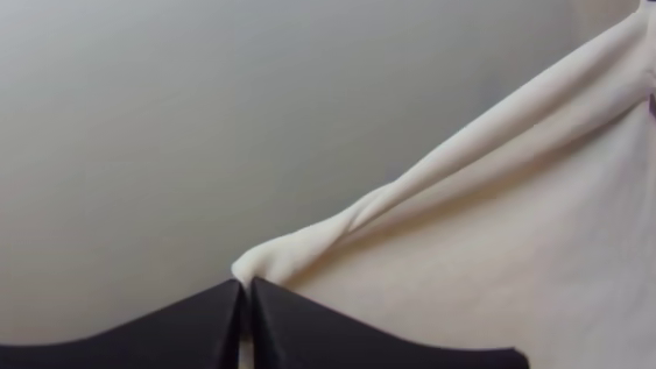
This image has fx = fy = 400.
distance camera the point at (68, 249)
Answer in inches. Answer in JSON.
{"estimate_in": 19.3}
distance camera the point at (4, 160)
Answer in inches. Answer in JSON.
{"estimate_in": 16.6}
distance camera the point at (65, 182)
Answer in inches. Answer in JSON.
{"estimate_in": 18.6}
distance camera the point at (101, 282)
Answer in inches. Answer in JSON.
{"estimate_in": 20.6}
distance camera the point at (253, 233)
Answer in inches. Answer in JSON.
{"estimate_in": 24.4}
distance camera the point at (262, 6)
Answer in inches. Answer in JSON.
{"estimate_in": 21.7}
